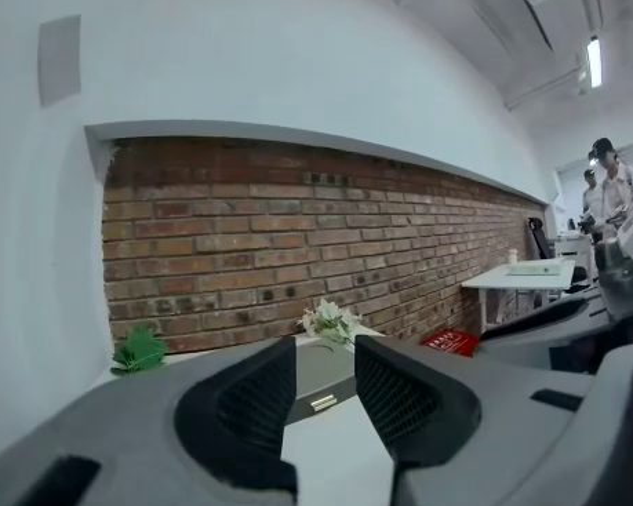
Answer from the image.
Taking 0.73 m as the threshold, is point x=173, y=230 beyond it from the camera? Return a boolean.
false
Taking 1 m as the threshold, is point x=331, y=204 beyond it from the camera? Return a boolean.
false
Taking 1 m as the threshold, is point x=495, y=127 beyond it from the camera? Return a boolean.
true
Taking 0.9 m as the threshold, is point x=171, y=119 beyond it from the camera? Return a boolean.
false
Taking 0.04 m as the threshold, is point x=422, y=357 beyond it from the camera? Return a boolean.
true
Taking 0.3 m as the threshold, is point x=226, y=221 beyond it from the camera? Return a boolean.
true
